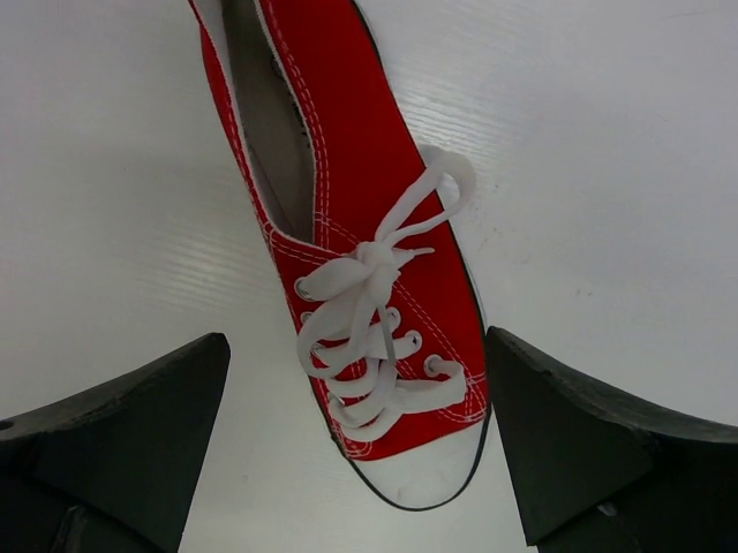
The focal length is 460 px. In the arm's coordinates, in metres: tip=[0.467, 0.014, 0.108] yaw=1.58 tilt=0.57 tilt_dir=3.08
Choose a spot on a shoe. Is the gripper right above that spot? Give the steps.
Shoe: at (339, 179)
Where the gripper would land: (354, 321)
Gap right in the picture ≈ -0.005 m
Gap up in the picture ≈ 0.048 m
Picture right, in the arm's axes = (cos(yaw), sin(yaw)) = (cos(1.58), sin(1.58)) = (-0.009, 1.000)
Picture up, in the arm's axes = (-sin(yaw), cos(yaw)) = (-1.000, -0.009)
Move = gap right * picture right + gap up * picture up = -0.005 * (-0.009, 1.000) + 0.048 * (-1.000, -0.009) = (-0.048, -0.005) m
Goal = tip + move = (0.467, 0.014) + (-0.048, -0.005) = (0.419, 0.009) m
Distance to move = sqrt((-0.048)^2 + (-0.005)^2) = 0.048 m
Lined up (within 0.02 m)? 0.048 >= 0.02, so no
